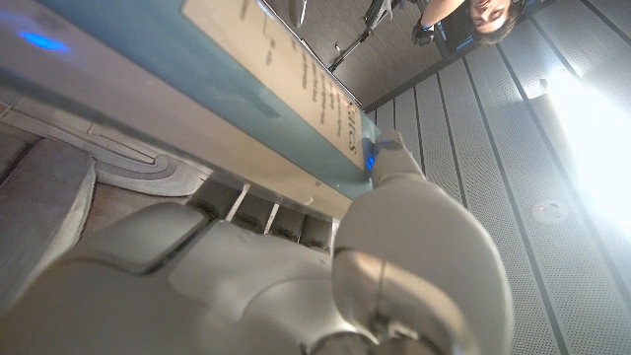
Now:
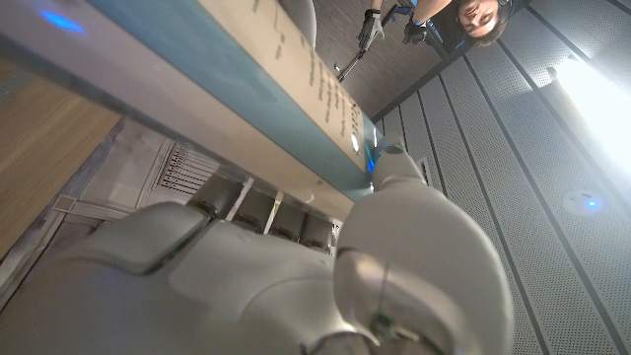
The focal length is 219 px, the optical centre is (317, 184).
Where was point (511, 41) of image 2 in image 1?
[510, 50]
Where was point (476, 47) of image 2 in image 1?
[478, 49]
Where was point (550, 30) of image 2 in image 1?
[548, 43]
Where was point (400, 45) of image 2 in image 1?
[404, 36]
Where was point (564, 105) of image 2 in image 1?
[549, 118]
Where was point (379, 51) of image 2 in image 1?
[381, 37]
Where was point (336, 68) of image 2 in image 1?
[336, 48]
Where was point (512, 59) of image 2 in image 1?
[508, 67]
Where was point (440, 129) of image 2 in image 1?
[430, 127]
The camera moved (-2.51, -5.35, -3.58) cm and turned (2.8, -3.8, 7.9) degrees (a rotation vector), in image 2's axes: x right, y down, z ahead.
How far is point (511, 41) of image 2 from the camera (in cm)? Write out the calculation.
Match in image 1: (510, 50)
Lens distortion: small, but non-square pixels can throw off triangulation
Estimated depth ≈ 142.0 cm
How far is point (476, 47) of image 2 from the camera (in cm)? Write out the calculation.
Match in image 1: (478, 49)
Lens distortion: small, but non-square pixels can throw off triangulation
Estimated depth ≈ 161.8 cm
